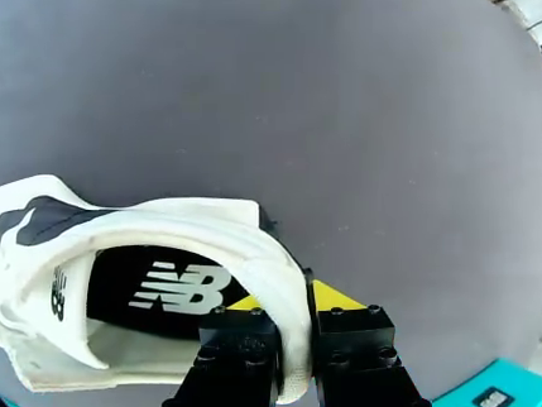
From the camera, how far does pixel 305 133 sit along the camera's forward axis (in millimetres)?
204

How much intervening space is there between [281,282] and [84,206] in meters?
0.171

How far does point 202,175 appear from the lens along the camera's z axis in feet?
0.633

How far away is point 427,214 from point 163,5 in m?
0.319

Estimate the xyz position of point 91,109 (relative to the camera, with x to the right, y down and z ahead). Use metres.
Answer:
(-0.150, -0.072, 0.174)

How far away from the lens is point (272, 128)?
20.0 cm

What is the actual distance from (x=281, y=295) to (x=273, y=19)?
0.219 m

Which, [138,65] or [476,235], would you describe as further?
[476,235]

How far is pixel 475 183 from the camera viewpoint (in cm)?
24.1

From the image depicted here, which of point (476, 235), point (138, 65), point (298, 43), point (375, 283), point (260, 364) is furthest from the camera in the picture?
point (476, 235)

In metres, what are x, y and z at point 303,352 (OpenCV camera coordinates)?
(0.010, 0.053, 0.084)

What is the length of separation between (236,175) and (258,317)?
12.7 cm

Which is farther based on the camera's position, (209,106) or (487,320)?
(487,320)

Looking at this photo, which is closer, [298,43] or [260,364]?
[260,364]

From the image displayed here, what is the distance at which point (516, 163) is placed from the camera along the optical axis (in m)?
0.258

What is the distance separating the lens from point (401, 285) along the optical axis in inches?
8.92

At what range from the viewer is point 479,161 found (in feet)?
0.791

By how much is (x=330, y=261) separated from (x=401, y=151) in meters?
0.118

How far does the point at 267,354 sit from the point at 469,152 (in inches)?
11.62

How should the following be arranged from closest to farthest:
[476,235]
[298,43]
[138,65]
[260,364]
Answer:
[260,364], [138,65], [298,43], [476,235]

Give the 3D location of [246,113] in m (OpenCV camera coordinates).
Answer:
(-0.019, -0.069, 0.196)

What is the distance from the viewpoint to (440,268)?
235mm

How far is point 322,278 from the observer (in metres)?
0.212
